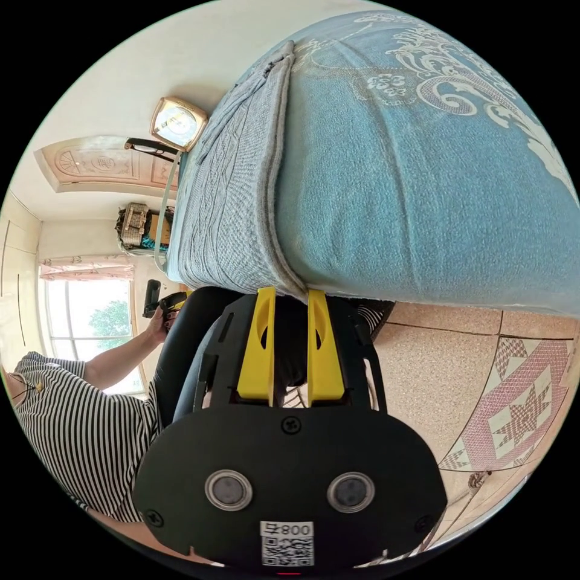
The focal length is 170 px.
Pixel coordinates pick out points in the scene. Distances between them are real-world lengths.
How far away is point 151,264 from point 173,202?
1208 mm

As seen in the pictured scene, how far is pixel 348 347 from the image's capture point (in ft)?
0.251

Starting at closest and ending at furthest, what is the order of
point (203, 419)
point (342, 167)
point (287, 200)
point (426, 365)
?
point (203, 419)
point (342, 167)
point (287, 200)
point (426, 365)

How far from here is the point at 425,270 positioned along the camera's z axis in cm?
7.6

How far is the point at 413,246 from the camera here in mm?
72

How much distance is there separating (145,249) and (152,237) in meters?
0.231

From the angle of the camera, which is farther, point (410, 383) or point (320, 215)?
point (410, 383)

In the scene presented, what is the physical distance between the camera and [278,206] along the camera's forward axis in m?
0.129

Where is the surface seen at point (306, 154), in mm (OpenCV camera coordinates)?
(12, -110, 106)

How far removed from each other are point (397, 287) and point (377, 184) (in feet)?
0.218

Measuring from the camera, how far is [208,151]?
1.085ft

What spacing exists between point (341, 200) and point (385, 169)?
0.033m

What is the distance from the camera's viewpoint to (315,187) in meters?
0.104

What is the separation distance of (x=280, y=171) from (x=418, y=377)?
2.226 feet

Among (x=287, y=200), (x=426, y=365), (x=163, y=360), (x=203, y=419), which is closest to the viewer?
(x=203, y=419)

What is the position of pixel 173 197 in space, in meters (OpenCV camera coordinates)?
(-1.422, -1.162, 1.548)

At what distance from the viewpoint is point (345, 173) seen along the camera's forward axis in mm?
87

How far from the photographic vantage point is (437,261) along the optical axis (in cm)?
6.8

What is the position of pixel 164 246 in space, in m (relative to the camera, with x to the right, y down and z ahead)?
(-1.727, -0.653, 1.865)

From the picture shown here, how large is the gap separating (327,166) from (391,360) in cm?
63.2

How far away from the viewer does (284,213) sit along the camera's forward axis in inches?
4.97

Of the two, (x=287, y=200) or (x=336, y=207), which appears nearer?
(x=336, y=207)

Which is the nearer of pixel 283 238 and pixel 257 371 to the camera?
pixel 257 371
